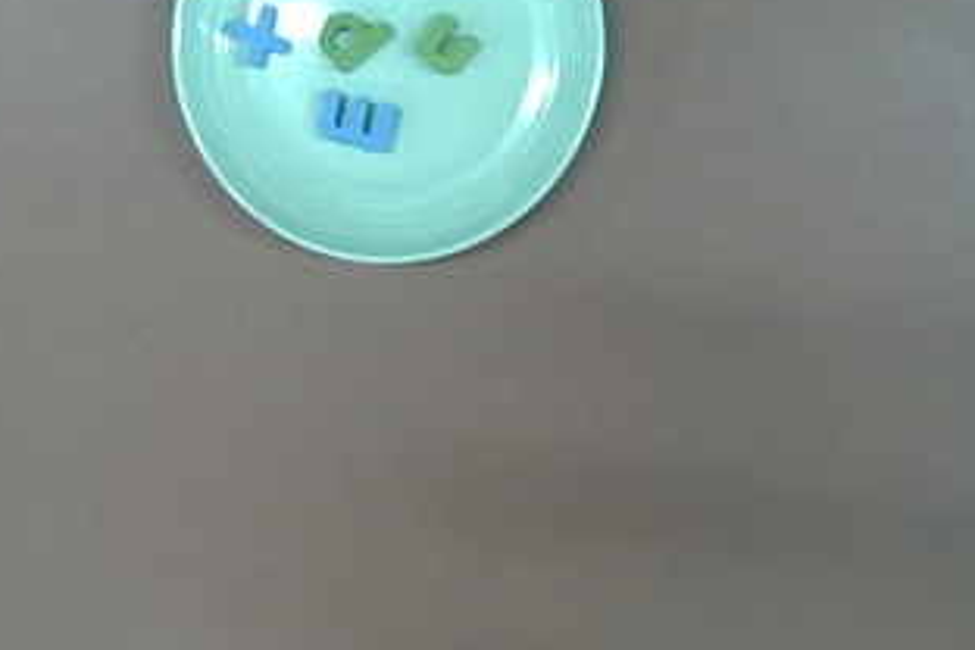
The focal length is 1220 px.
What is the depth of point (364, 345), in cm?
61.1
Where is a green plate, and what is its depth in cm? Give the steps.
Pixel: (392, 1)
Edges: (173, 42), (604, 42)
Apparent size = 604 − 173 = 431 px
True size ≈ 20.1 cm
Depth = focal length × true size ÷ apparent size = 1220 × 20.1 ÷ 431 = 56.9 cm
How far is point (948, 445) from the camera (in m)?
0.615
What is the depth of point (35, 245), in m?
0.604
